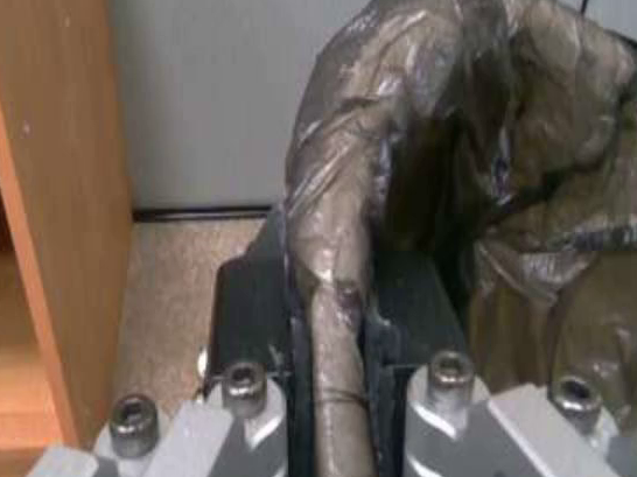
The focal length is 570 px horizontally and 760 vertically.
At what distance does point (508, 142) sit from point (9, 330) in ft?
1.679

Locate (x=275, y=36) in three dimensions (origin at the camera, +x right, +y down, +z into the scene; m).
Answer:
(-0.049, -0.169, 0.644)

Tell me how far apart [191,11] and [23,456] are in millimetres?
373

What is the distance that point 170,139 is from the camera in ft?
2.299

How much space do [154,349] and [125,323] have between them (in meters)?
0.045

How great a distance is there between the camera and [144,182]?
28.72 inches

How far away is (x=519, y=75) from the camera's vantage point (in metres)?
0.183

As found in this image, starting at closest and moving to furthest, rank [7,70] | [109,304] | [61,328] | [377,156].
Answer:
[377,156] → [7,70] → [61,328] → [109,304]

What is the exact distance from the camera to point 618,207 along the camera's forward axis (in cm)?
20.1

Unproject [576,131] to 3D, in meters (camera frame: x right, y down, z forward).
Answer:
(0.083, -0.026, 0.193)

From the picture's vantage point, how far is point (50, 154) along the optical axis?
39.2cm

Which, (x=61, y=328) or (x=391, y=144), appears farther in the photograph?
(x=61, y=328)

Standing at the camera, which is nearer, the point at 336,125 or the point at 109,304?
the point at 336,125

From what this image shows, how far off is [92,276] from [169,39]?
0.231 meters

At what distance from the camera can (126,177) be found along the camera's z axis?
0.683 m

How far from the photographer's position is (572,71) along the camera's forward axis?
185 mm

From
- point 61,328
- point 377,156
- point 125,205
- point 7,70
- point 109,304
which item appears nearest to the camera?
point 377,156

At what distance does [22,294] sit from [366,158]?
0.539m

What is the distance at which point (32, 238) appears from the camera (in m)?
0.354

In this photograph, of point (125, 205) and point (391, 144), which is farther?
point (125, 205)

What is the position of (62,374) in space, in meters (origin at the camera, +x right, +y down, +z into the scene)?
(-0.192, 0.077, 0.416)

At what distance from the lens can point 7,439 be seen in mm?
472

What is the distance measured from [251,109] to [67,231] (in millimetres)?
306
